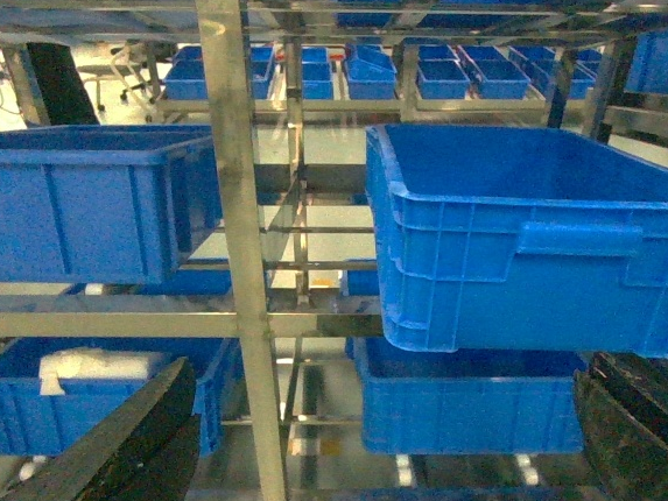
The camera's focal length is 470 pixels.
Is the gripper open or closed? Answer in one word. Open
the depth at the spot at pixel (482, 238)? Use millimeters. 406 millimeters
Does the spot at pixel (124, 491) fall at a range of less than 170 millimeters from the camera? yes
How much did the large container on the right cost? The photo can't show what it cost.
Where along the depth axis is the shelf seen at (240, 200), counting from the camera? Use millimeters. 499 millimeters
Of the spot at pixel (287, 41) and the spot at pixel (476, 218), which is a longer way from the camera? the spot at pixel (287, 41)
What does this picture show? It shows blue plastic bins on a metal rack, with more blue bins in the background and dark gripper fingers at the bottom corners.
